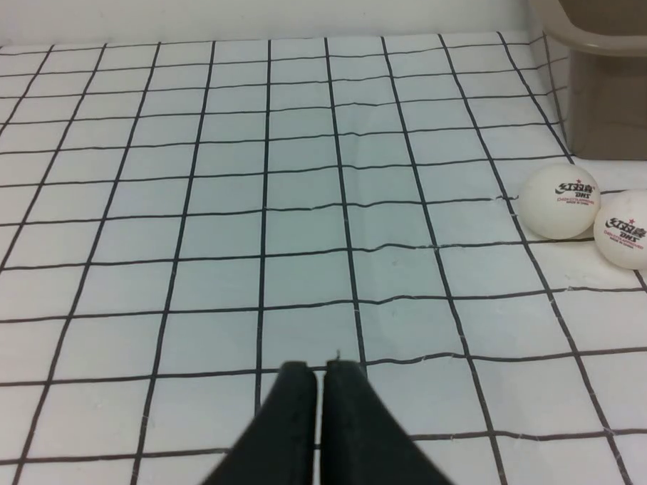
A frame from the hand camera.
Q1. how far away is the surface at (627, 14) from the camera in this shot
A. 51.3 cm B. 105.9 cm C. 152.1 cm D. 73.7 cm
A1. A.

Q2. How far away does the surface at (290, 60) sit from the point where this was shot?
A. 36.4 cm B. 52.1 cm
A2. B.

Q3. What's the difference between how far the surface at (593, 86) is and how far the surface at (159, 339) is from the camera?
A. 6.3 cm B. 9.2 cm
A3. A.

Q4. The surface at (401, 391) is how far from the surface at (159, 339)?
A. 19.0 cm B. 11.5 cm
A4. B.

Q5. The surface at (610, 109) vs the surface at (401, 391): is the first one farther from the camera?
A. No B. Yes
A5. B.

